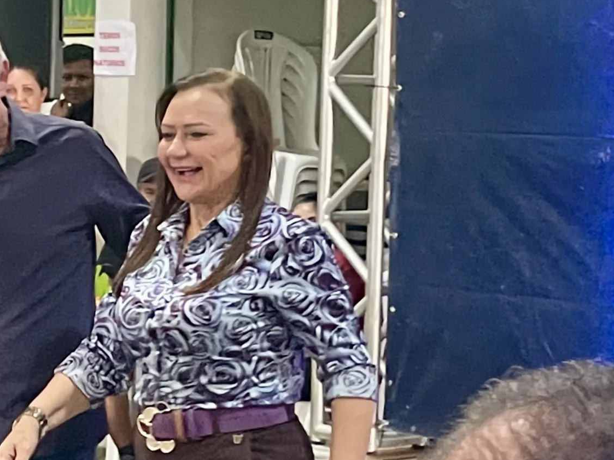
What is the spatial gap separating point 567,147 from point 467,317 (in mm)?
683

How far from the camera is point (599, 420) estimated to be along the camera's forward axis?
3.66 feet

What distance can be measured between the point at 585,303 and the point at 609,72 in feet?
2.37

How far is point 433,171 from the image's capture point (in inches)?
249

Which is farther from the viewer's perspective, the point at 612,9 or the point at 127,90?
the point at 127,90

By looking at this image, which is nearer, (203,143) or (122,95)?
(203,143)

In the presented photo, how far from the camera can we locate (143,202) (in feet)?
12.6

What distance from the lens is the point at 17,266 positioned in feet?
12.0

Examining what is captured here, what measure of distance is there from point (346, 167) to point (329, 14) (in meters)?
1.05

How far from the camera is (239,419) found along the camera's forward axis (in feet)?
11.2

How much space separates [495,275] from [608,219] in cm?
49

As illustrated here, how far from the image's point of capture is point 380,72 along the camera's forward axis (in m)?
6.51

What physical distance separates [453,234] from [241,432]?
2.93 m

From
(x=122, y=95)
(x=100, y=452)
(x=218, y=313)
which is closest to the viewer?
(x=218, y=313)

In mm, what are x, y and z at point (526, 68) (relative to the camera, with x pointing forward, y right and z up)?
(6056, 707, 520)

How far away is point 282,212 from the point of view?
3570 mm

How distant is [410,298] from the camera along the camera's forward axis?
252 inches

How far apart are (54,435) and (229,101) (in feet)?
2.39

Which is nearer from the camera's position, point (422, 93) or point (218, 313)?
point (218, 313)

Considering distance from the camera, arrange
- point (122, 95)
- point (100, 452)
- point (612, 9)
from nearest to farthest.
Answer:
1. point (612, 9)
2. point (100, 452)
3. point (122, 95)

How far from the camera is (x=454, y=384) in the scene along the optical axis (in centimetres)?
628

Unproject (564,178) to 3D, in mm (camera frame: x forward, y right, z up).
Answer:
(5918, 809, 160)

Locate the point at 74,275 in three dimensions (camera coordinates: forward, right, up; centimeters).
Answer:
(374, -47, -9)
